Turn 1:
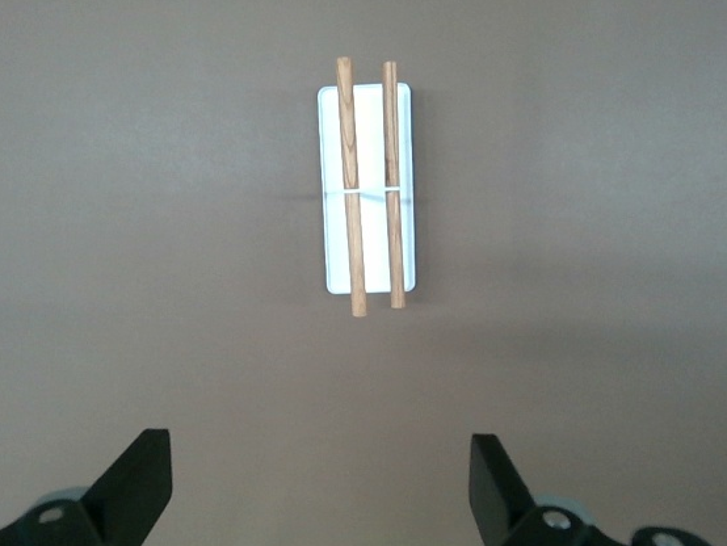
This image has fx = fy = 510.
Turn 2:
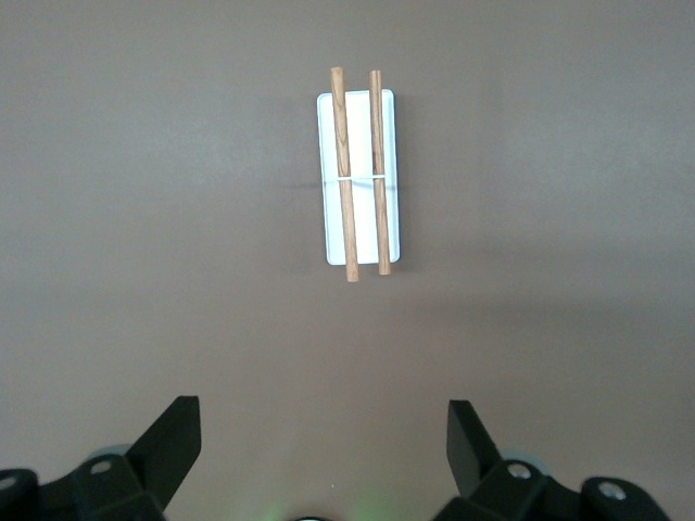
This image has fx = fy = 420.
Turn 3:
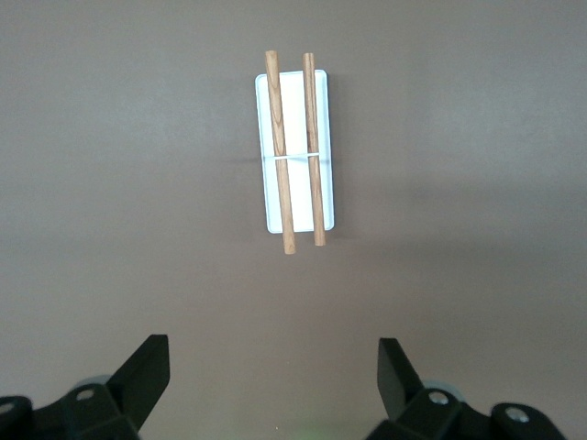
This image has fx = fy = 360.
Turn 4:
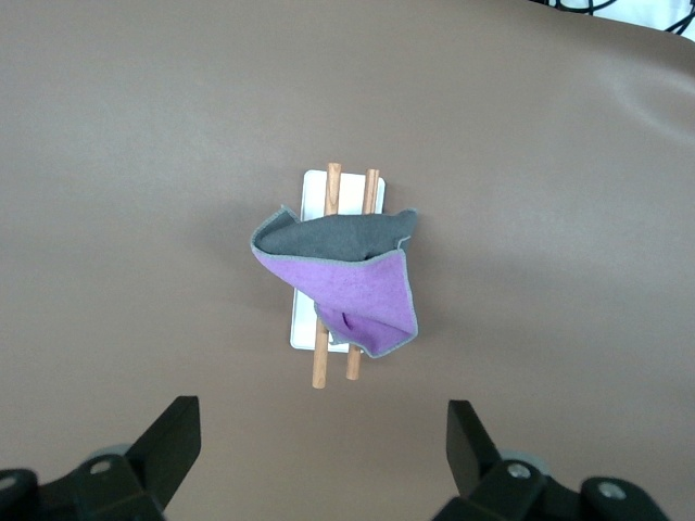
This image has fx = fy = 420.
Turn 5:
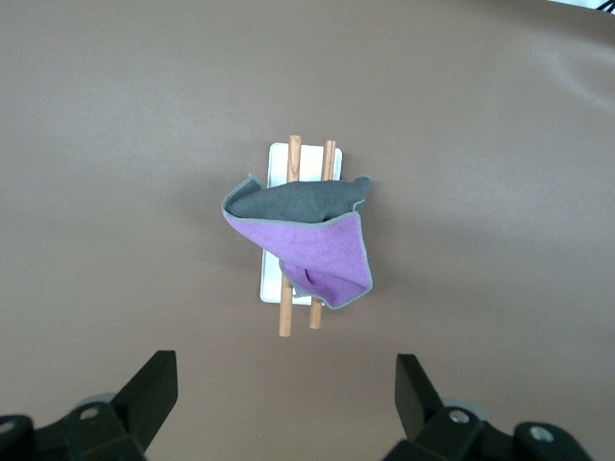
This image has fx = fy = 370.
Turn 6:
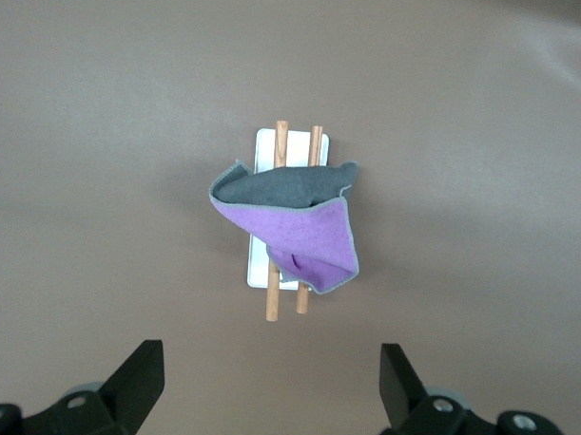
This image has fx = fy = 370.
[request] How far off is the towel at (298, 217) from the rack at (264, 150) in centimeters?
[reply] I'd say 18.3 cm.
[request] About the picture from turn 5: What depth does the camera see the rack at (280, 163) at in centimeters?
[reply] Close to 55.1 cm.
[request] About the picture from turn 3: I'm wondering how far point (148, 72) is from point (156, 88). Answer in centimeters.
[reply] Looks like 2.5 cm.
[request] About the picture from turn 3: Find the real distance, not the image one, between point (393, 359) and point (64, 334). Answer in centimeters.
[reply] Roughly 68.1 cm.
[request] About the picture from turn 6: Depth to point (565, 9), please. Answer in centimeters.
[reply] Close to 54.1 cm.
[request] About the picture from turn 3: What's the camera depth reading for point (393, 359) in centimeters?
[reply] Close to 12.9 cm.
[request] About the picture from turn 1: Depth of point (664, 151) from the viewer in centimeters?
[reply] Roughly 59.4 cm.
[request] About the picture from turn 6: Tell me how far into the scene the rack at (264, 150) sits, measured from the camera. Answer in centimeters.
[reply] About 55.0 cm from the camera.
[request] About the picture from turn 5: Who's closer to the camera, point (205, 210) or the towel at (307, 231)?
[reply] The towel at (307, 231) is nearer.
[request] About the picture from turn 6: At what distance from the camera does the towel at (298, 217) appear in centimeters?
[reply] The towel at (298, 217) sits about 40.3 cm away.
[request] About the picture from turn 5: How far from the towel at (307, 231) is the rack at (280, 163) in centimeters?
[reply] Looks like 18.2 cm.
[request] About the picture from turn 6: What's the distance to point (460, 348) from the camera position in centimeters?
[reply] Roughly 60.6 cm from the viewpoint.
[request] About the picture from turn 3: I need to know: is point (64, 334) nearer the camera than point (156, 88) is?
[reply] No
